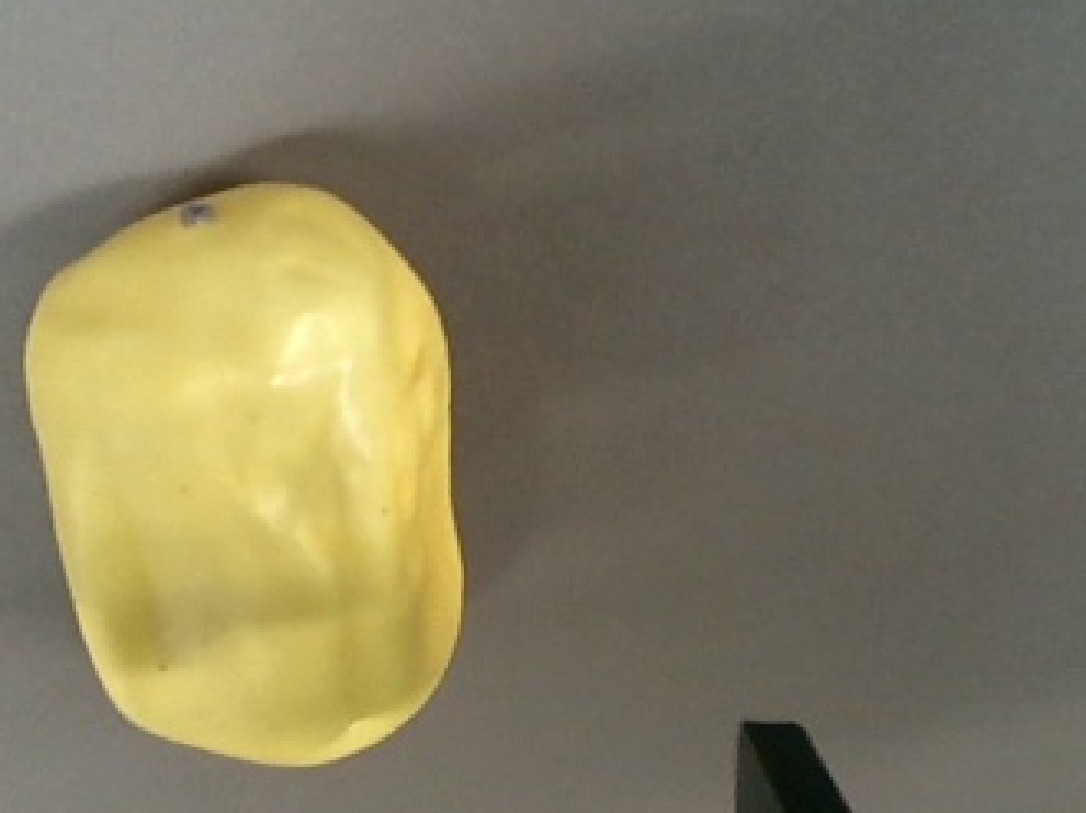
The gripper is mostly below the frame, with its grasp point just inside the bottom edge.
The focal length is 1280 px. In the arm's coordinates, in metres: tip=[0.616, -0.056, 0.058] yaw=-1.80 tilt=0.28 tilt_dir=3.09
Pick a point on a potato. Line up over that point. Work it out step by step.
Potato: pixel (251, 472)
Going straight down, the gripper lands at: (365, 731)
Error right in the picture ≈ -0.012 m
Error up in the picture ≈ 0.042 m
Picture right, in the arm's axes = (cos(yaw), sin(yaw)) = (cos(-1.80), sin(-1.80)) = (-0.227, -0.974)
Picture up, in the arm's axes = (-sin(yaw), cos(yaw)) = (0.974, -0.227)
Move = error right · picture right + error up · picture up = -0.012 · (-0.227, -0.974) + 0.042 · (0.974, -0.227) = (0.044, 0.002) m
New position = tip + move = (0.616, -0.056) + (0.044, 0.002) = (0.660, -0.054) m
Length of the move = √(0.044² + 0.002²) = 0.044 m
Lined up already (within 0.02 m)? 0.044 ≥ 0.02, so no
